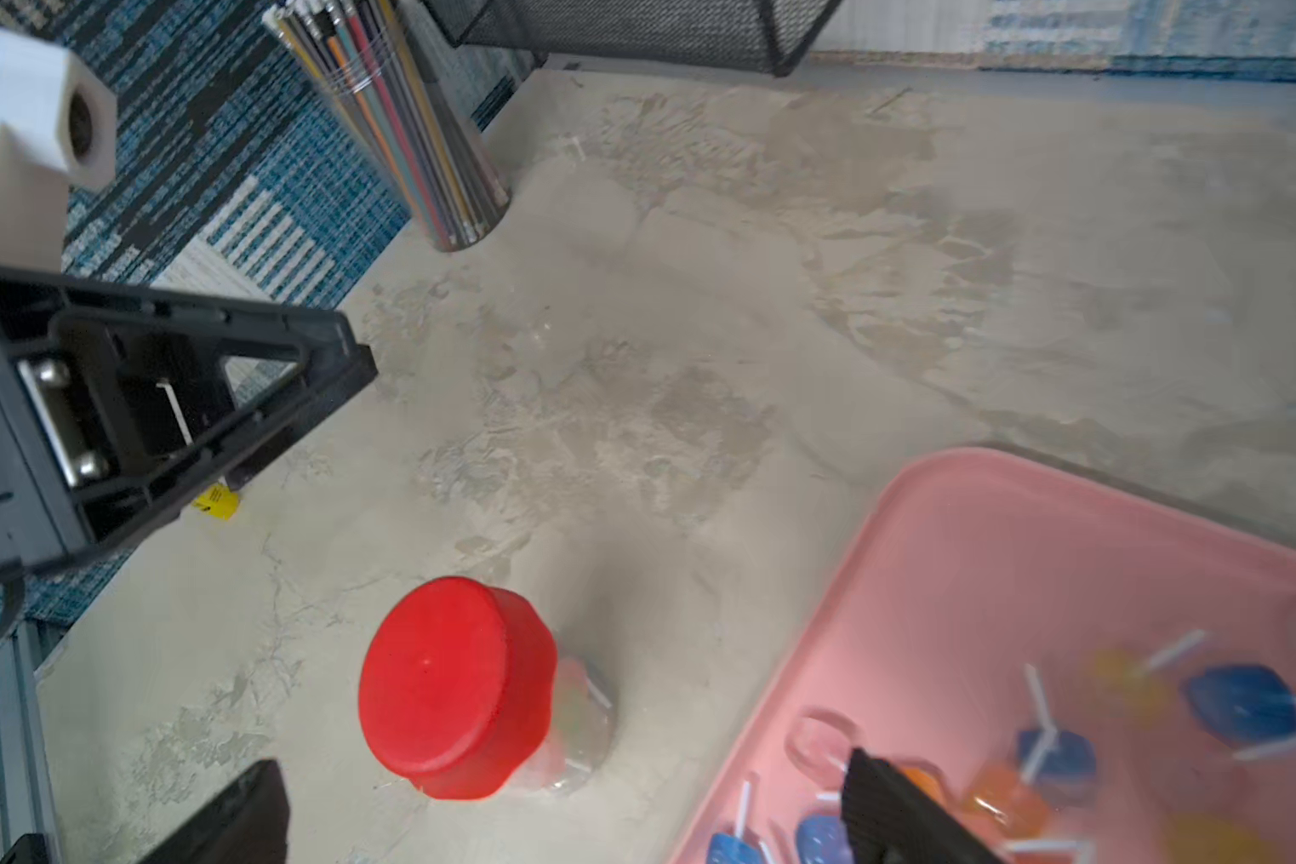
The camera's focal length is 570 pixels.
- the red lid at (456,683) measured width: 0.07 meters
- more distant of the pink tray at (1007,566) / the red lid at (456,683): The pink tray
